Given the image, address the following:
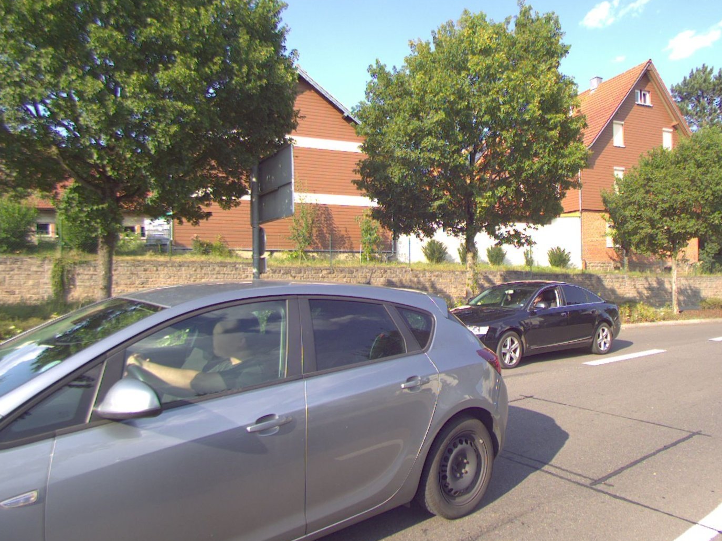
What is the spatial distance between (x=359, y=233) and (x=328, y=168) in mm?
3323

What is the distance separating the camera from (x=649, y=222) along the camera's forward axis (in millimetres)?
19009

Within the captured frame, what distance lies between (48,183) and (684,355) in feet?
45.7

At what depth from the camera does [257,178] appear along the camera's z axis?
465 inches

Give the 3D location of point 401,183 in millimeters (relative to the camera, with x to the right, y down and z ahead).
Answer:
(1050, -2161, 13414)

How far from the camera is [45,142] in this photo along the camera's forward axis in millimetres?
10133

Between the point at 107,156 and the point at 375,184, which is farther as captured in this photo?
the point at 375,184

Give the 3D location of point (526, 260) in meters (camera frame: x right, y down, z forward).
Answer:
(9.27, -0.53, 28.57)

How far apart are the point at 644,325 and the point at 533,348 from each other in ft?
29.4

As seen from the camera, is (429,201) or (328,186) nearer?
(429,201)

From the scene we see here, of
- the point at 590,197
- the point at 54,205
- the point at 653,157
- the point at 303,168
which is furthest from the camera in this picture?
the point at 590,197

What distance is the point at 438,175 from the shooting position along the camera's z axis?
1436 cm

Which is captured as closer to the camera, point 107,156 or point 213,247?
point 107,156

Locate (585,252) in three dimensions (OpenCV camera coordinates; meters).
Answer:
(13.20, -1.00, 29.53)

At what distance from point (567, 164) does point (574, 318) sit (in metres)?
5.07

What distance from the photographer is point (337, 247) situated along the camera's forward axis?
989 inches

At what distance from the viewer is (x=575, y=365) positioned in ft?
28.1

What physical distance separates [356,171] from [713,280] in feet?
81.9

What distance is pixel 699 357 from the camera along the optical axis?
30.7ft

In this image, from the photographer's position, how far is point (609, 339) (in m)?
10.2

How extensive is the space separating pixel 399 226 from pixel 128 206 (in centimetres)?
722

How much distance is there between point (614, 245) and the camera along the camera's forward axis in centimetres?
3034

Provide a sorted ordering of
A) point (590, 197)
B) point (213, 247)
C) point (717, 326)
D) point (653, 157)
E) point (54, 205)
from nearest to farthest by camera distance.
1. point (54, 205)
2. point (717, 326)
3. point (653, 157)
4. point (213, 247)
5. point (590, 197)
